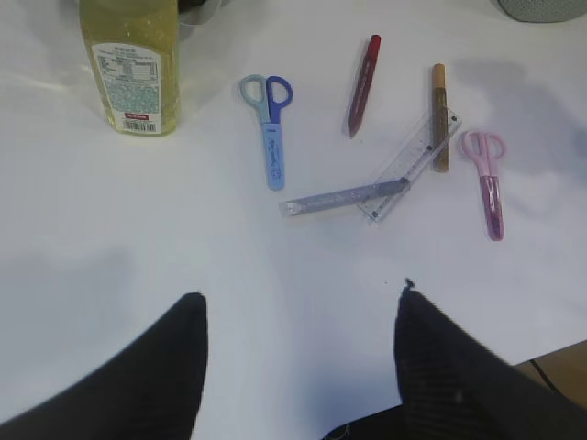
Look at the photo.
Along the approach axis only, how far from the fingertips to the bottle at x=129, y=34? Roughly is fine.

~8 inches.

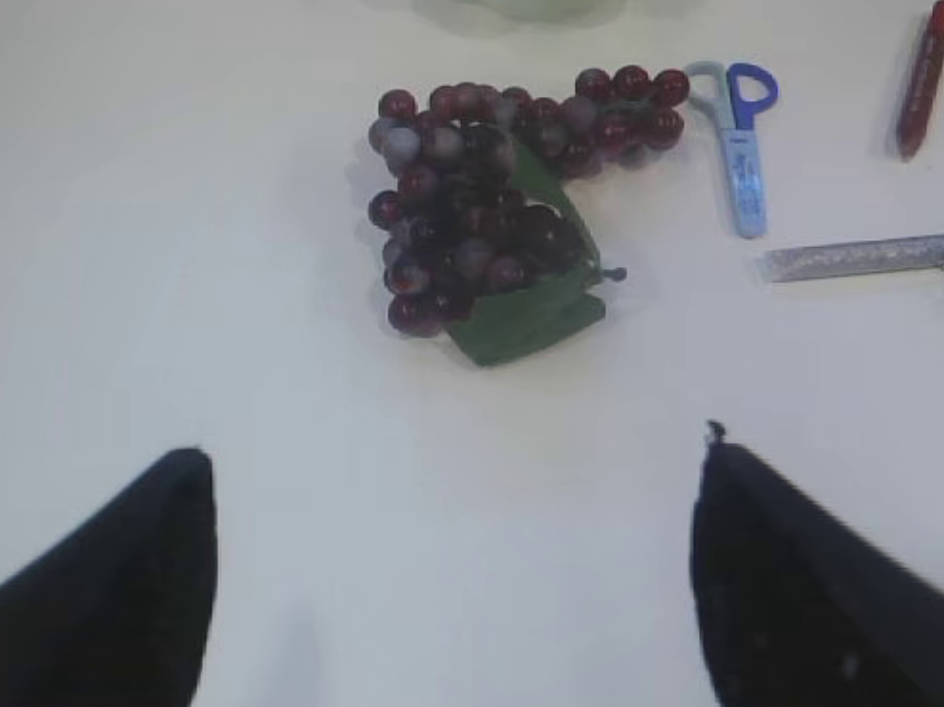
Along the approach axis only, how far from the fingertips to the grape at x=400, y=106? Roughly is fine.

~14 inches.

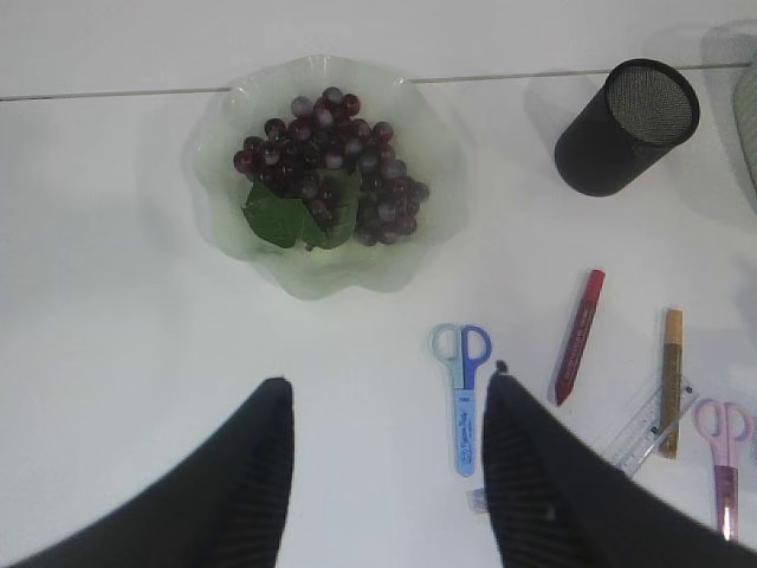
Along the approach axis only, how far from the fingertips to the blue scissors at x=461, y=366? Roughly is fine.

~13 inches.

